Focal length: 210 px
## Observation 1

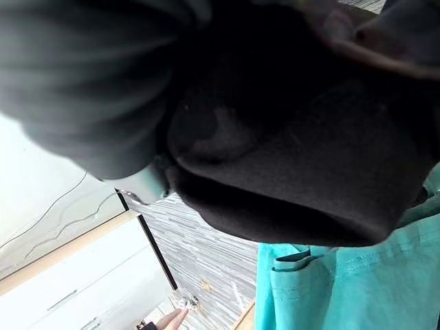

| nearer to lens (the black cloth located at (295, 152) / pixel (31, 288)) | The black cloth located at (295, 152). |
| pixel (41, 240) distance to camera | 149.1 cm. |
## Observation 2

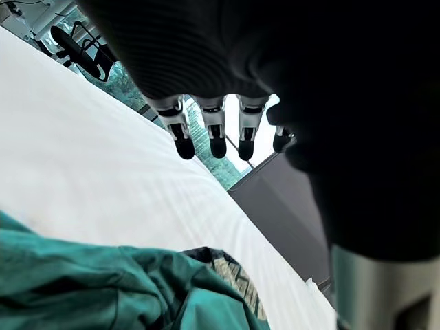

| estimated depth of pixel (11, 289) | 9.7 cm. |
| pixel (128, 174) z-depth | 32.5 cm. |
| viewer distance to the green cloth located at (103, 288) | 12.2 cm. |
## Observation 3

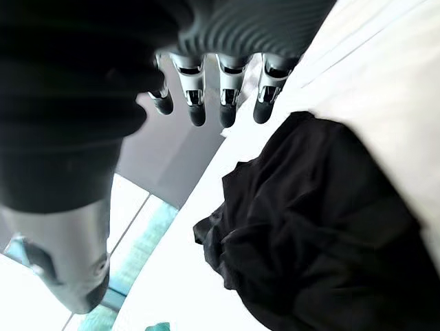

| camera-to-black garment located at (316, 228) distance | 18.6 cm. |
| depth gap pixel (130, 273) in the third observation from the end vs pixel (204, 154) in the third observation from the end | 171.4 cm. |
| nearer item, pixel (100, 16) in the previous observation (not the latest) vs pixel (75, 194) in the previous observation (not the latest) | Pixel (100, 16) in the previous observation (not the latest). |
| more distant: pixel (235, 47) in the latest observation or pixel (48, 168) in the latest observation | Pixel (235, 47) in the latest observation. |
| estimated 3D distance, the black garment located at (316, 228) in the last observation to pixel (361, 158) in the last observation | 8.3 cm. |
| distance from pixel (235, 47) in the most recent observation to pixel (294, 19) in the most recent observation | 2.1 cm. |
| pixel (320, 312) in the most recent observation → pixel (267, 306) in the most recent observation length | 4.6 cm. |
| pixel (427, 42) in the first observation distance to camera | 6.9 cm. |
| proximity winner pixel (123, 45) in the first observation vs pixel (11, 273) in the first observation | Pixel (123, 45) in the first observation. |
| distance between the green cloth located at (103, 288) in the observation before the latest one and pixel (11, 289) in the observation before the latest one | 4.1 cm. |
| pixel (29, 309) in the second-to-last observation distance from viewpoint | 9.8 cm. |
